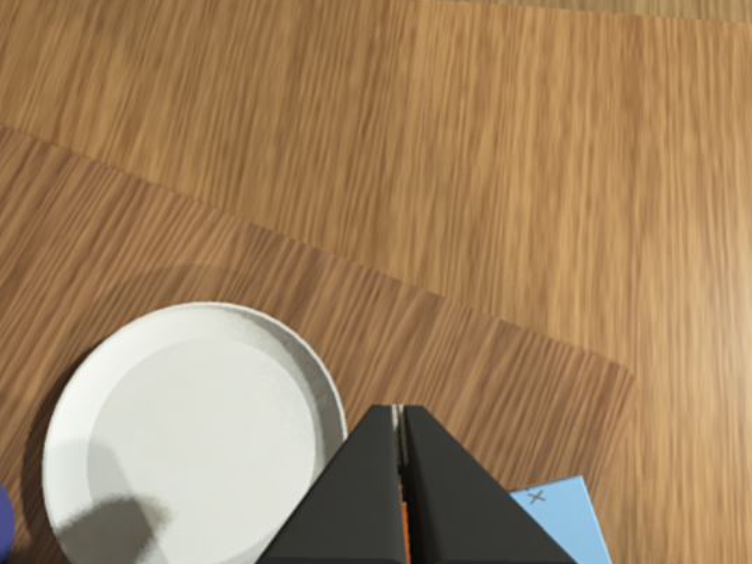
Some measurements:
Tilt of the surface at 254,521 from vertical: 90°
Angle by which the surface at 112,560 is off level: 24°
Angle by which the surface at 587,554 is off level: 0°
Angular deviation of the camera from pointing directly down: 19°
